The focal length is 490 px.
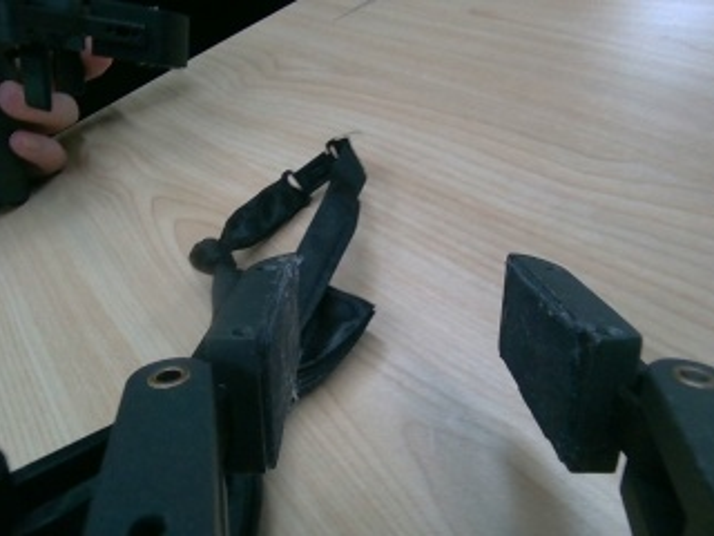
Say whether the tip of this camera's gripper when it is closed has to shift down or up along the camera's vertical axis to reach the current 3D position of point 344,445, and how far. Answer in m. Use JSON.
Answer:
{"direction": "down", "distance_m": 0.042}

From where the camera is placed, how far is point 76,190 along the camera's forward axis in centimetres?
26.8

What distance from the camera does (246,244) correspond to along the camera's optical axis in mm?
193

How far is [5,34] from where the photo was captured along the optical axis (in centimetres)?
19.4

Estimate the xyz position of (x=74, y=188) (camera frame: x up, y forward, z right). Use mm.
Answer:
(44, 270, -157)

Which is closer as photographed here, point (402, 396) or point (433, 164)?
point (402, 396)

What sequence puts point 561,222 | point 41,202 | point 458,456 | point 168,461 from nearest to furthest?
1. point 168,461
2. point 458,456
3. point 561,222
4. point 41,202

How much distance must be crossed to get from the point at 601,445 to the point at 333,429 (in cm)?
7.7

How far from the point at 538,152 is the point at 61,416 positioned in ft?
0.655

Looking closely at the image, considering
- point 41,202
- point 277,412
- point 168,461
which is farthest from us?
point 41,202

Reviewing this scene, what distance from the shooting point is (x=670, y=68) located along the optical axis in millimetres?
211

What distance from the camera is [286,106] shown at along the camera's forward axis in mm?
275

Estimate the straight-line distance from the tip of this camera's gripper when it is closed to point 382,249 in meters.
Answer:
0.068

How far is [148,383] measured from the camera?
6.6cm

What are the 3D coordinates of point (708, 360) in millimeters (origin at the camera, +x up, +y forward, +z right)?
(-24, 123, 91)

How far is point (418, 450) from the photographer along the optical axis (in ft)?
0.413

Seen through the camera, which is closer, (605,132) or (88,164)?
(605,132)

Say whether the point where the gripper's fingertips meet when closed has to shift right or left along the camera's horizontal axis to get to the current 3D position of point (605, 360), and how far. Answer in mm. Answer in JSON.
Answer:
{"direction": "right", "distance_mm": 26}

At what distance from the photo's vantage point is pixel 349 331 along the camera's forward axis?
148mm

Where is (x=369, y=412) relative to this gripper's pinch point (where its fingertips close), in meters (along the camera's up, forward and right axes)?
(-0.034, 0.024, -0.007)

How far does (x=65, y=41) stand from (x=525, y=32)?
8.95 inches

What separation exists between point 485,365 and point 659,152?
111 mm

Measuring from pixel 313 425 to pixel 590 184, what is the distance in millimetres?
129

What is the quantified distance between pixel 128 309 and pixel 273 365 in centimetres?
13.9

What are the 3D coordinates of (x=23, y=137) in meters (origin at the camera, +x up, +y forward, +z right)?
(0.068, 0.253, -0.174)

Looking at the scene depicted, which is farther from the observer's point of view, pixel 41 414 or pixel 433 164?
pixel 433 164

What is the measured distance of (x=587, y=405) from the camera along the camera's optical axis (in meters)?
0.073
